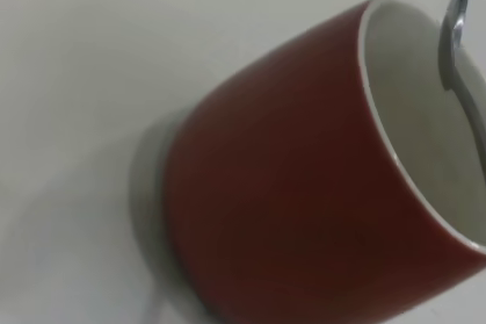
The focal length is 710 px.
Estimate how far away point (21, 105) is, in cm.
21.1
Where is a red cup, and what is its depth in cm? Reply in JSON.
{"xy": [327, 208], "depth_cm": 18.5}
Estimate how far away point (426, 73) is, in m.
0.232
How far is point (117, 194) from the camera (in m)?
0.224
